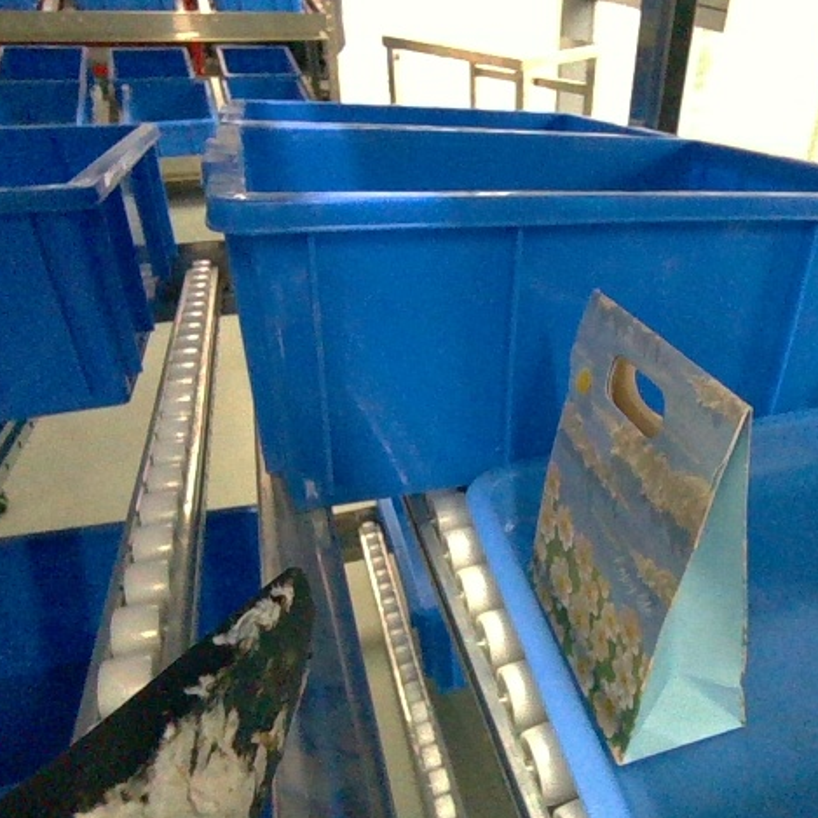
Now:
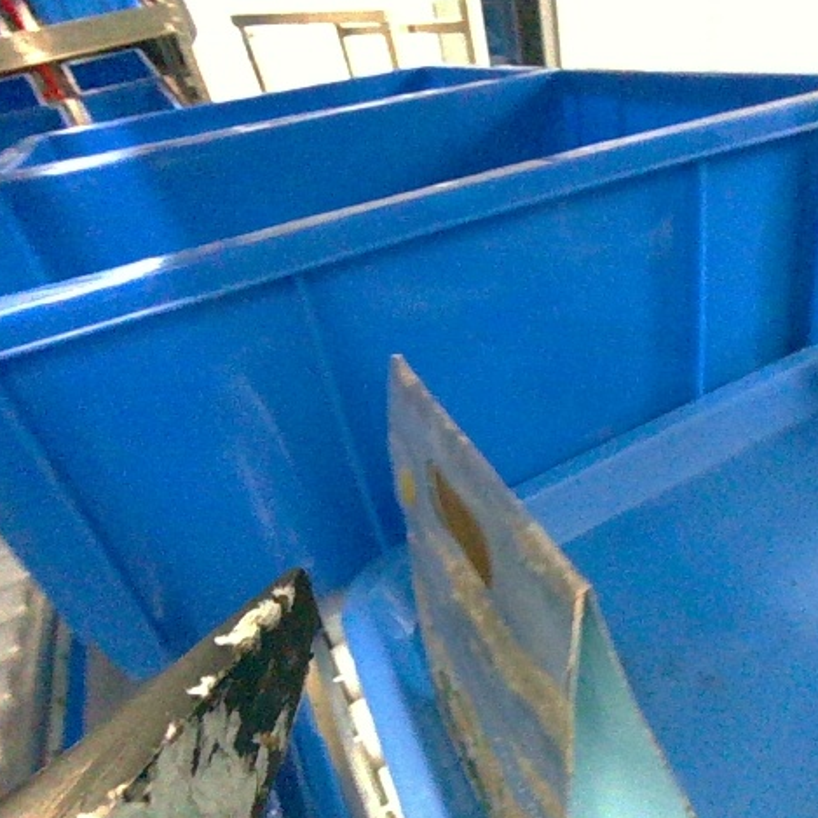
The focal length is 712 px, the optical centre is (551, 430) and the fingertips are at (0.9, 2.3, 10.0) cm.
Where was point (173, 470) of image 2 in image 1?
[388, 346]
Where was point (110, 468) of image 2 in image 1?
[351, 331]
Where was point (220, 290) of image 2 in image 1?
[471, 224]
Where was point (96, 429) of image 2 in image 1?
[354, 300]
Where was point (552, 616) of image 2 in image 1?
[716, 432]
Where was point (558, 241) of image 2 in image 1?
[697, 255]
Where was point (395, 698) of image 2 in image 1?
[511, 561]
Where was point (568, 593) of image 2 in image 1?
[736, 413]
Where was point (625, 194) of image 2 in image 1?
[755, 233]
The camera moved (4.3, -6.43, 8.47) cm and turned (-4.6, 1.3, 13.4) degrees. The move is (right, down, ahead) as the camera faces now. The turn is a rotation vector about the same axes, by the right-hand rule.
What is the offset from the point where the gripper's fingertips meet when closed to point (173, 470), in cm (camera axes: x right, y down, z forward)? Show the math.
In image 1: (388, 346)
Lens distortion: small
Without the rotation = (388, 346) rotated by (4.6, -1.3, -13.4) degrees = (347, 330)
Parallax in x = 347 - 173 = 174 px
Pixels from centre = 347 - 551 = -204 px
Depth = (focal length * move right - pixels from centre * move ahead) / parallax = (712 * 4.3 - (-204) * 8.47) / 174 = (3061.6 - (-1727.88)) / 174 = 4789.48 / 174 = 27.5 cm
Right of the camera ~ -14.8 cm
Down from the camera ~ 1.6 cm
Offset = (right, down, depth) - fingertips = (-14.8, 1.6, 27.5) - (0.9, 2.3, 10.0) = (-15.7, -0.7, 17.5) cm
Between the fingers? no
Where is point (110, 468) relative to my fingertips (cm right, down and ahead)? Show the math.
In image 1: (351, 331)
Lens distortion: small
Without the rotation = (351, 331) rotated by (4.6, -1.3, -13.4) degrees = (306, 324)
Parallax in x = 306 - 110 = 196 px
Pixels from centre = 306 - 551 = -245 px
Depth = (focal length * move right - pixels from centre * move ahead) / parallax = (712 * 4.3 - (-245) * 8.47) / 196 = (3061.6 - (-2075.15)) / 196 = 5136.75 / 196 = 26.2 cm
Right of the camera ~ -16.4 cm
Down from the camera ~ 1.4 cm
Offset = (right, down, depth) - fingertips = (-16.4, 1.4, 26.2) - (0.9, 2.3, 10.0) = (-17.3, -0.9, 16.2) cm
Between the fingers? no
